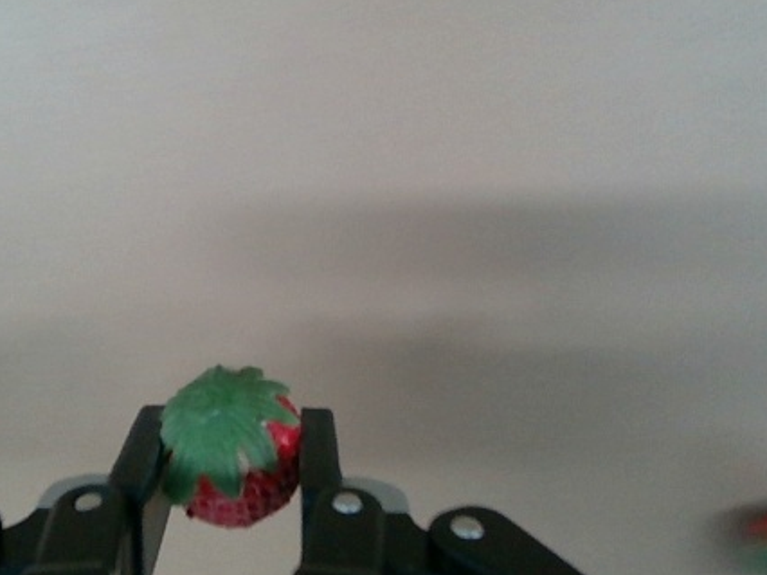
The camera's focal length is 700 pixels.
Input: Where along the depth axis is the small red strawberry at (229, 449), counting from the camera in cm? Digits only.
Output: 13.4
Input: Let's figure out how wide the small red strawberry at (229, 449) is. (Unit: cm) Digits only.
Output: 2.7
